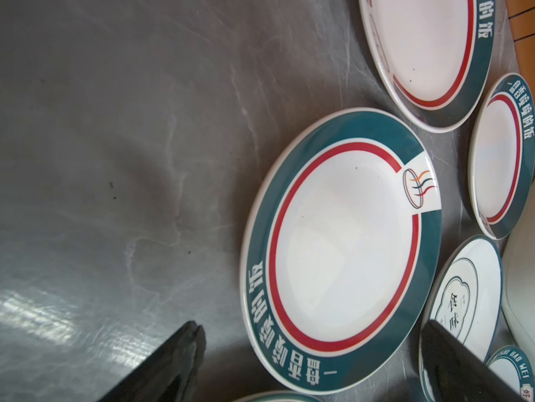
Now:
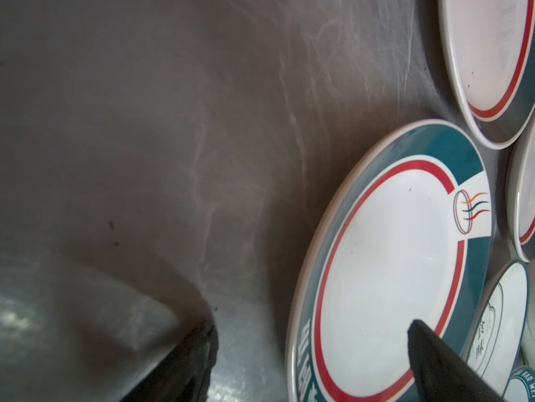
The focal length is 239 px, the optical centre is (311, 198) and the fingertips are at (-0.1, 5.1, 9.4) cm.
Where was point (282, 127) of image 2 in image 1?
[236, 118]
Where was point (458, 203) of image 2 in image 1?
[407, 180]
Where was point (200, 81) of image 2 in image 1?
[169, 85]
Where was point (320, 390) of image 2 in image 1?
[277, 323]
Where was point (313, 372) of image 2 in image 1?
[268, 305]
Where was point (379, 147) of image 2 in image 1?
[310, 128]
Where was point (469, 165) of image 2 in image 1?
[410, 147]
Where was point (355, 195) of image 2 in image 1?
[292, 165]
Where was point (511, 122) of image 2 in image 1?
[458, 110]
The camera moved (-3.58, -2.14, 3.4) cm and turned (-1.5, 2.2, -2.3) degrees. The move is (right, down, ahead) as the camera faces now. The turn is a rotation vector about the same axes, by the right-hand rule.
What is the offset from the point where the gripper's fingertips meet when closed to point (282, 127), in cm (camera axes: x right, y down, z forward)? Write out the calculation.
Match in image 1: (236, 118)
Lens distortion: small
Without the rotation = (236, 118) rotated by (1.5, -2.2, 2.3) degrees = (229, 107)
Parallax in x = 229 - 282 = -53 px
Pixels from centre = 229 - 311 = -82 px
Depth = (focal length × move right - pixels from centre × move ahead) / parallax = (239 × (-3.58) - (-82) × 3.4) / (-53) = (-855.62 - (-278.8)) / (-53) = -576.82 / (-53) = 10.9 cm
Right of the camera ≈ -1.3 cm
Down from the camera ≈ -3.0 cm
From the fingertips = (right, down, depth) - fingertips = (-1.3, -3.0, 10.9) - (-0.1, 5.1, 9.4) = (-1.2, -8.1, 1.5) cm
Would closing now pinch that exact spot? no
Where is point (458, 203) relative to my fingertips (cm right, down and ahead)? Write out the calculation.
Match in image 1: (407, 180)
Lens distortion: small
Without the rotation = (407, 180) rotated by (1.5, -2.2, 2.3) degrees = (397, 178)
Parallax in x = 397 - 458 = -61 px
Pixels from centre = 397 - 311 = 86 px
Depth = (focal length × move right - pixels from centre × move ahead) / parallax = (239 × (-3.58) - 86 × 3.4) / (-61) = (-855.62 - 292.4) / (-61) = -1148.02 / (-61) = 18.8 cm
Right of the camera = (x - centre x) × depth / focal length = (458 - 311) × 18.8 / 239 = 11.6 cm
Down from the camera = (y - centre y) × depth / focal length = (203 - 198) × 18.8 / 239 = 0.4 cm
From the fingertips = (right, down, depth) - fingertips = (11.6, 0.4, 18.8) - (-0.1, 5.1, 9.4) = (11.7, -4.7, 9.4) cm
Would closing now pinch that exact spot? no
